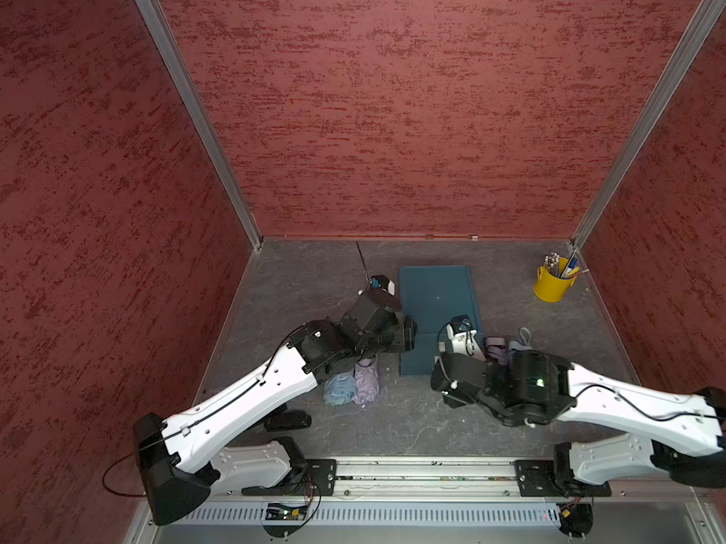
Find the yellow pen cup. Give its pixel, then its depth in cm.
(549, 288), 103.2 cm
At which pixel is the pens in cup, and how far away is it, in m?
(564, 268), 1.028 m
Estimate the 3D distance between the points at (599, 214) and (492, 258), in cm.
38.7
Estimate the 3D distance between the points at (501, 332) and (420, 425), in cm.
36.5
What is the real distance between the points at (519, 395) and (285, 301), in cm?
83.3
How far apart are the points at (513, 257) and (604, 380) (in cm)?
79.3
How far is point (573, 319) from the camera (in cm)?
103.1
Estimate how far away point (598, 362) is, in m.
0.945
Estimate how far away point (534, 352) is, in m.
0.440
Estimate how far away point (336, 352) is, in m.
0.473
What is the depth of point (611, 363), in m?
0.946
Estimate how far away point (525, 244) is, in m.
1.229
